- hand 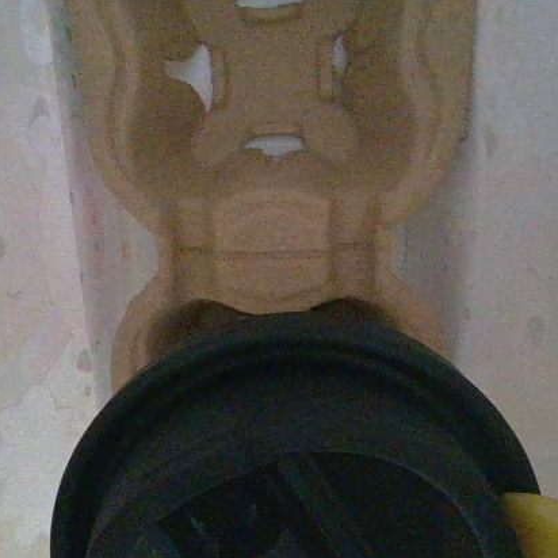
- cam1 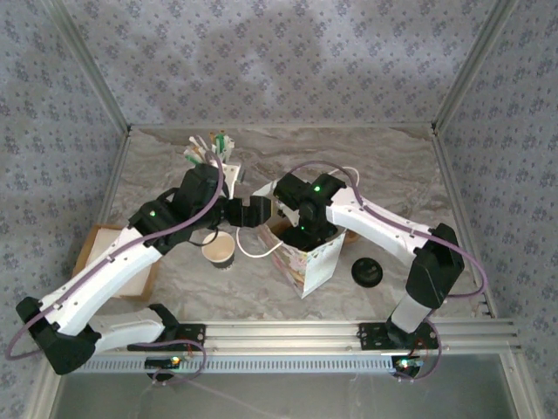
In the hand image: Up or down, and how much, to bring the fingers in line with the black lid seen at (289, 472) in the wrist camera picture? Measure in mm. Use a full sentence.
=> From the hand camera's perspective, the black lid seen at (289, 472) is offset from the gripper centerline by 14mm up.
